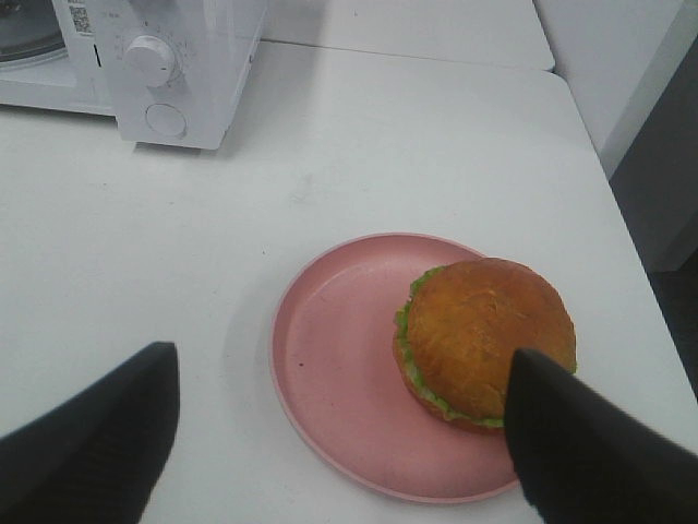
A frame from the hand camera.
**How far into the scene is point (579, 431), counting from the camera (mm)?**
Approx. 86 mm.

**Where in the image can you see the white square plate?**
There isn't a white square plate in this view.

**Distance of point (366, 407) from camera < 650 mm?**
Yes.

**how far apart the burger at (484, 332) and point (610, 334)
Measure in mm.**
Approx. 177 mm.

